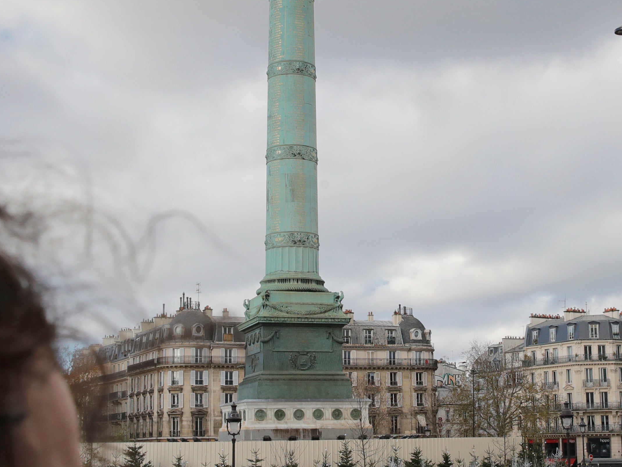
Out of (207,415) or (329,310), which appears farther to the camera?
(207,415)

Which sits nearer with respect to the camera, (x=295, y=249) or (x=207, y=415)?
(x=295, y=249)

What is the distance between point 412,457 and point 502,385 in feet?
103

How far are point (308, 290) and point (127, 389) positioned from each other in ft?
143

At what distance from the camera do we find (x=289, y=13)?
155 feet

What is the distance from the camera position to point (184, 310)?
2.35m

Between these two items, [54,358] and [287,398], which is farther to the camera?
[287,398]

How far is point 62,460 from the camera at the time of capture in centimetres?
122

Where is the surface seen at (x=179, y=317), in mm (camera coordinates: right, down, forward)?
(-266, 172, 2049)

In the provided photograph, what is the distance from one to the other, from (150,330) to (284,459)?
137ft

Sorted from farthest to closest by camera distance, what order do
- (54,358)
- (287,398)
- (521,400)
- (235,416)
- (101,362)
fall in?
(521,400), (287,398), (235,416), (101,362), (54,358)

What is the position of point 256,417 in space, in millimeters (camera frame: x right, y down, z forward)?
(-2392, 8174, 44061)

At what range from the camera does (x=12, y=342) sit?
1.18 m

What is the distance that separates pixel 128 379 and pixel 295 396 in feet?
142

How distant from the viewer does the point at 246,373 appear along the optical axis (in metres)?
47.6

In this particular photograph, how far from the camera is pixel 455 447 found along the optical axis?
49124 mm

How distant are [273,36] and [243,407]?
690 inches

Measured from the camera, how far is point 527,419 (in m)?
72.5

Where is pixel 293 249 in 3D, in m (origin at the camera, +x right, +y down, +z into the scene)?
(-0.77, 0.73, 45.64)

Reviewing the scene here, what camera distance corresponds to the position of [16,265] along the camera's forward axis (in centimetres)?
123

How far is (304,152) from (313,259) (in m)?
5.02

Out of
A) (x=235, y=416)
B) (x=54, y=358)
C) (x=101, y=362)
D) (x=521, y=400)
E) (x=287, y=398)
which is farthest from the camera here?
(x=521, y=400)

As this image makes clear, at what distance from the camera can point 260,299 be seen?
45266 millimetres
